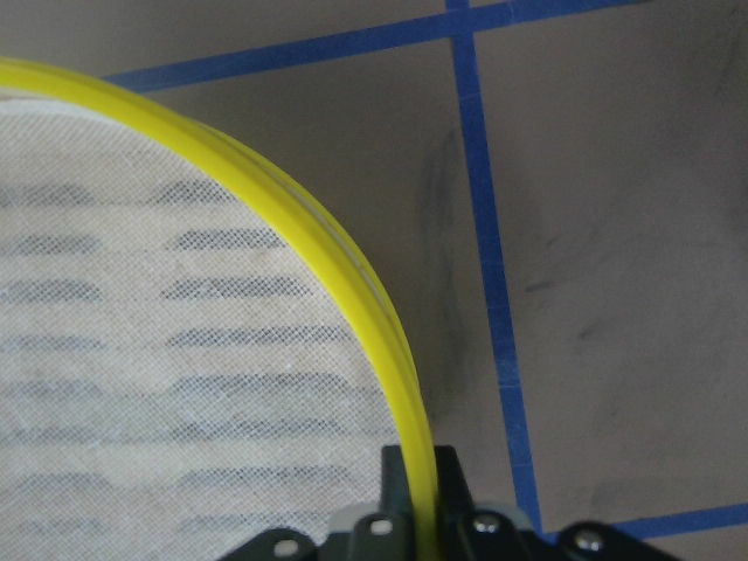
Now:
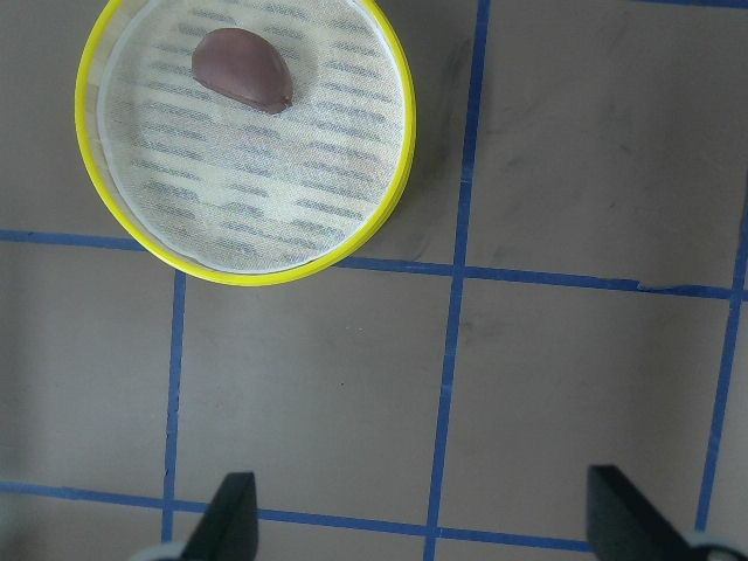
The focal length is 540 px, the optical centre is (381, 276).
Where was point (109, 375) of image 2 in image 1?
out of view
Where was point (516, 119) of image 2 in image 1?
[574, 255]
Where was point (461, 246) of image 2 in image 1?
[528, 500]
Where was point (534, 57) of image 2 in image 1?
[582, 135]
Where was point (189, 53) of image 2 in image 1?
out of view
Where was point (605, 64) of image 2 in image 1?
[718, 116]
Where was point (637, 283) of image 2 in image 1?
out of view
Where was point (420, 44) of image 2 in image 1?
[363, 162]
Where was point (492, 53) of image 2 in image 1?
[501, 145]
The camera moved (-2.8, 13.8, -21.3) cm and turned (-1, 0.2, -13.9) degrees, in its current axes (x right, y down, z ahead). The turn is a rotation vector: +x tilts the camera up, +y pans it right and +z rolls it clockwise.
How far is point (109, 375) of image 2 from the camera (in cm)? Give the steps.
In image 1: out of view, so can't triangulate
Estimated depth: about 49.0 cm
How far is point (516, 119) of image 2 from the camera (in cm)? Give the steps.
In image 1: (574, 255)
Lens distortion: small
Without the rotation = (574, 255) rotated by (1, -0.2, 13.9) degrees = (572, 292)
Shift in y = 292 - 119 = 173 px
Pixels from centre = 292 - 276 = 16 px
Depth = (focal length * move down - pixels from centre * move ahead) / shift = (540 * 13.8 - 16 * (-21.3)) / 173 = (7452 - (-340.8)) / 173 = 7792.8 / 173 = 45.0 cm
